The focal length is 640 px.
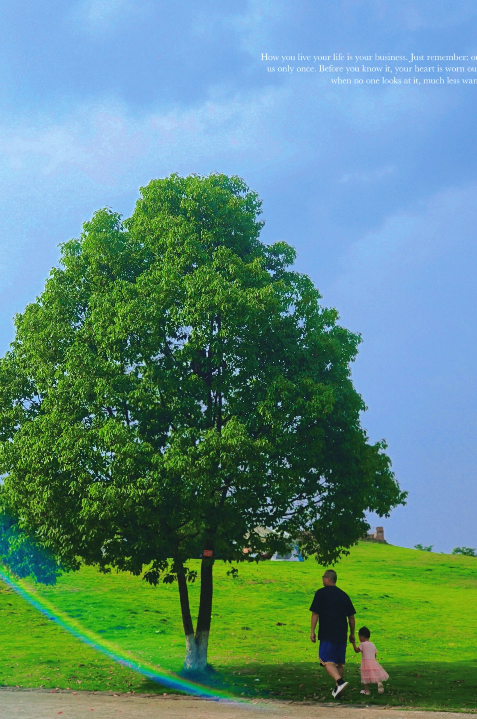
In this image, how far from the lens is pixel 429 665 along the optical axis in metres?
22.9

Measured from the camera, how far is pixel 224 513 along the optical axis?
1778cm

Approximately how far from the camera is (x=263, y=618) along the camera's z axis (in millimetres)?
32719

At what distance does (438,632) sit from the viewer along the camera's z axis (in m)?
32.3

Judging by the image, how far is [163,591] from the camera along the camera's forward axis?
37469mm

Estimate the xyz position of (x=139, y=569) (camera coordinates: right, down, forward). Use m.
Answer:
(-2.81, 5.98, 18.22)

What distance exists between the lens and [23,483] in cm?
1791

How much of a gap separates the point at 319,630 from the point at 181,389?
7855 millimetres

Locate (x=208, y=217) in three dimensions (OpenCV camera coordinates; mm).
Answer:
(-962, -4599, 20750)

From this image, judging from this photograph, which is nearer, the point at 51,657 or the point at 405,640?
the point at 51,657

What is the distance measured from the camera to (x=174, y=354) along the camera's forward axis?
18.7m

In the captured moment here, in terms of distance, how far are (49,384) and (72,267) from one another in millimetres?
3977

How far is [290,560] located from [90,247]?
38.9 metres

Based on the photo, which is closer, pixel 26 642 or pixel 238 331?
pixel 238 331

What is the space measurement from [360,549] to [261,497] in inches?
1799

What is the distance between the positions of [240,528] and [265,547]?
159 cm

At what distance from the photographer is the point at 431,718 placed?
37.5ft

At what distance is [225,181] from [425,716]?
1671 cm

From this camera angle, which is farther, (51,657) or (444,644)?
(444,644)

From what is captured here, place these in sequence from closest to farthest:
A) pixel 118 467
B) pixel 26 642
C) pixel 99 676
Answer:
pixel 118 467
pixel 99 676
pixel 26 642

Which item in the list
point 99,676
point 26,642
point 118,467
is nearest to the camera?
point 118,467

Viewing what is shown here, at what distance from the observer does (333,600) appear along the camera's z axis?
41.2 ft

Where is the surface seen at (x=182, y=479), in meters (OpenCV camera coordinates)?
(-1.47, 3.16, 16.78)
